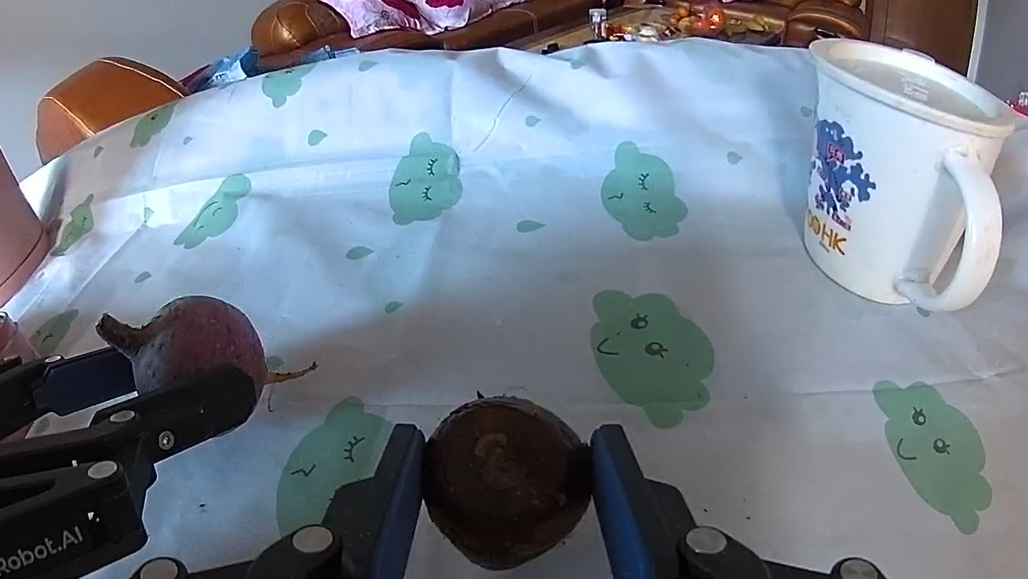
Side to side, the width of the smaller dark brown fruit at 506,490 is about 1.5 inches.
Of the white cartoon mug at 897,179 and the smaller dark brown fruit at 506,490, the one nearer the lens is the smaller dark brown fruit.
